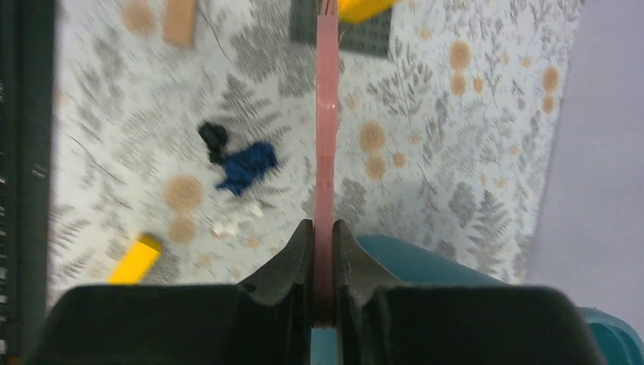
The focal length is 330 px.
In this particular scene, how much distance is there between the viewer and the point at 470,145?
501 mm

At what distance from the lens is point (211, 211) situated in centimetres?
36.8

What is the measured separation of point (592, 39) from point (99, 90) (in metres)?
0.701

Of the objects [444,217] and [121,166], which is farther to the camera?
[444,217]

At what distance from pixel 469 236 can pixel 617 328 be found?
313 mm

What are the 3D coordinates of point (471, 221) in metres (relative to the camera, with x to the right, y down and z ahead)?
(0.235, 0.057, 0.527)

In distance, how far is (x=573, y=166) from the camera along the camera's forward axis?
542 mm

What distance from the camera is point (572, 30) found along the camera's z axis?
1.796ft

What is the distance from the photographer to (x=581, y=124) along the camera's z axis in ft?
1.754

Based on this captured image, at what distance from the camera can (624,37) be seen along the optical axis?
48.9 centimetres

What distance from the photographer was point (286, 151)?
1.284ft

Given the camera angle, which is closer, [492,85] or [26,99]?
[26,99]

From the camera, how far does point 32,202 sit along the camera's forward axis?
1.002 ft

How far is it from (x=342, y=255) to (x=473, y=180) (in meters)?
0.474

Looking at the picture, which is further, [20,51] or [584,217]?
[584,217]

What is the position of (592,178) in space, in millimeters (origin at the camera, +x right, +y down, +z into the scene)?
(424, -13, 514)

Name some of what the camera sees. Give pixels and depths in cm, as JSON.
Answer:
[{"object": "white scrap", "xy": [228, 226], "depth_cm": 37.9}, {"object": "dark blue scrap", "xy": [247, 166], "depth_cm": 36.7}, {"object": "black scrap", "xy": [213, 137], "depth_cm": 34.1}]

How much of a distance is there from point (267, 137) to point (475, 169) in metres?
0.330
